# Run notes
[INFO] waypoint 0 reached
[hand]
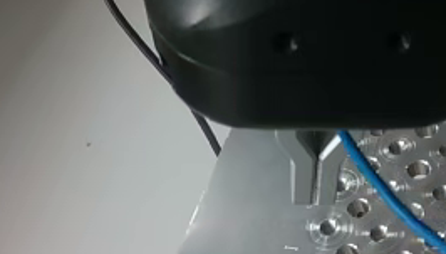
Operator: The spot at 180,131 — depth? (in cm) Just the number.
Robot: 127
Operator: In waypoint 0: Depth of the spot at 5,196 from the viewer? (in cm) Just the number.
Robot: 136
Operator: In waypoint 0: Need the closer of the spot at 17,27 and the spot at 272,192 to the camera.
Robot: spot at 272,192
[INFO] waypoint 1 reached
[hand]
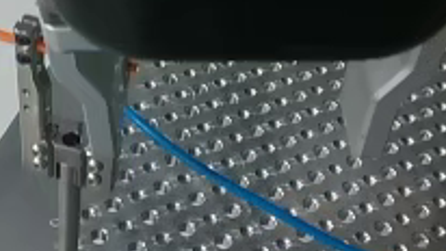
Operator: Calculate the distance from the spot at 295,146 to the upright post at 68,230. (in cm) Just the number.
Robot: 18
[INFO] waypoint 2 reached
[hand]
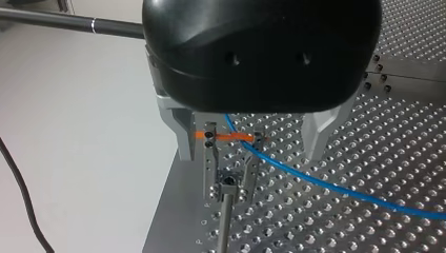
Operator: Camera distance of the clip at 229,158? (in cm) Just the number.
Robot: 37
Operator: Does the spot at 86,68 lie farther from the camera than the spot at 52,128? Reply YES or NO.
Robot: YES.
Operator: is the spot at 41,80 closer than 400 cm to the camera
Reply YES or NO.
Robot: YES.
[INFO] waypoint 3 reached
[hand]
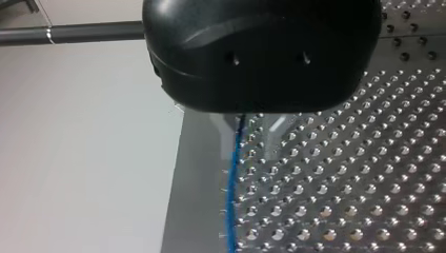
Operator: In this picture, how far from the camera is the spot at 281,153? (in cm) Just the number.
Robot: 30
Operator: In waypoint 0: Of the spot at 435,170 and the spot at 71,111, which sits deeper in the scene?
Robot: spot at 71,111
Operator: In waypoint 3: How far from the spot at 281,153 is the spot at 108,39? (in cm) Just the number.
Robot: 38
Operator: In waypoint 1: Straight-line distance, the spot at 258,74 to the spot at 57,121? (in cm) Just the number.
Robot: 23
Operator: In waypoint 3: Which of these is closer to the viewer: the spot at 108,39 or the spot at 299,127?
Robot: spot at 299,127
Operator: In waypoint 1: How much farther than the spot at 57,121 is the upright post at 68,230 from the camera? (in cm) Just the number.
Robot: 3
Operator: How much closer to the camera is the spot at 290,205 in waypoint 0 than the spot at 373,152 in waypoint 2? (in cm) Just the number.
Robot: 19
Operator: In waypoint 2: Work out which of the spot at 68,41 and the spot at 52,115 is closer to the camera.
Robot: spot at 52,115
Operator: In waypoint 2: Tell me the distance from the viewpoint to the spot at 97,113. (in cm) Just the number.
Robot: 131
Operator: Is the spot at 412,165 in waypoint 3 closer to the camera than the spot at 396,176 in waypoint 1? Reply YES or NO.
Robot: YES.
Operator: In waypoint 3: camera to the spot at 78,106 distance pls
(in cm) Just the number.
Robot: 130
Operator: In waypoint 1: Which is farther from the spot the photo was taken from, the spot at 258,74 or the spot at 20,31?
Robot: spot at 258,74
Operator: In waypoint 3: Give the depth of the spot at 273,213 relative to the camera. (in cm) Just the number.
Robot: 27
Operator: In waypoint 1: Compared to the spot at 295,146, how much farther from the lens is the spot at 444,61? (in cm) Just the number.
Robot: 8
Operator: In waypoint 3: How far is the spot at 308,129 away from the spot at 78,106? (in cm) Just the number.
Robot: 119
